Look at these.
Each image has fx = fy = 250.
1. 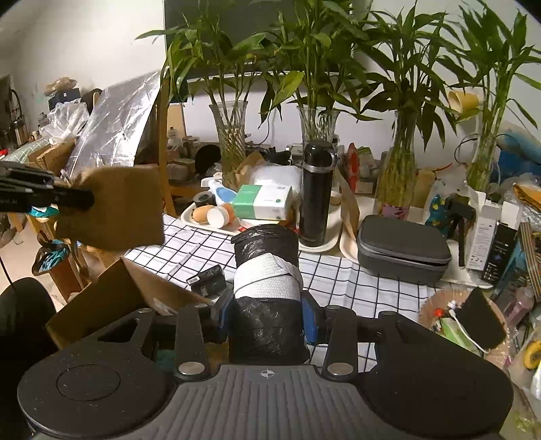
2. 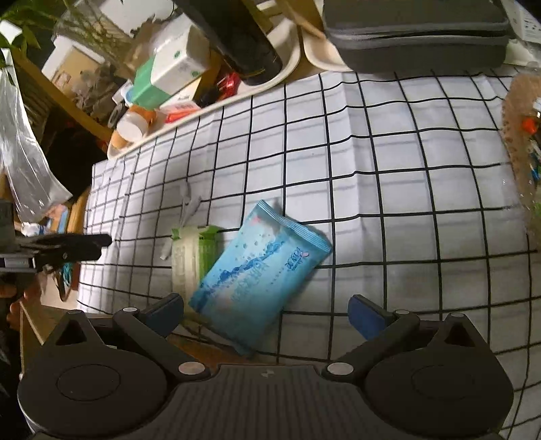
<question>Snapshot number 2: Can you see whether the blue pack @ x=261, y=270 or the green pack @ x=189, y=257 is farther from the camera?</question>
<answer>green pack</answer>
